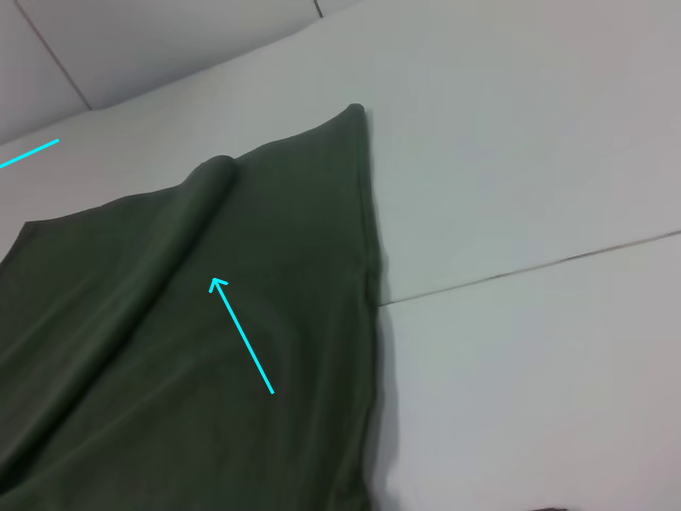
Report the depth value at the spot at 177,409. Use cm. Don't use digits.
forty centimetres
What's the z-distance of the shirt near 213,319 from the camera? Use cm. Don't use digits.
forty-six centimetres
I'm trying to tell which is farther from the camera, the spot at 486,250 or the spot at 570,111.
the spot at 570,111
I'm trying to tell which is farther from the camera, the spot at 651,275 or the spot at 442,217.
the spot at 442,217
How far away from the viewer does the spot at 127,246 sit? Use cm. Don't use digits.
sixty-one centimetres
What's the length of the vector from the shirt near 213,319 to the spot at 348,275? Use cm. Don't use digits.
ten centimetres
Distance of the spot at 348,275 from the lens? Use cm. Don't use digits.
forty-four centimetres
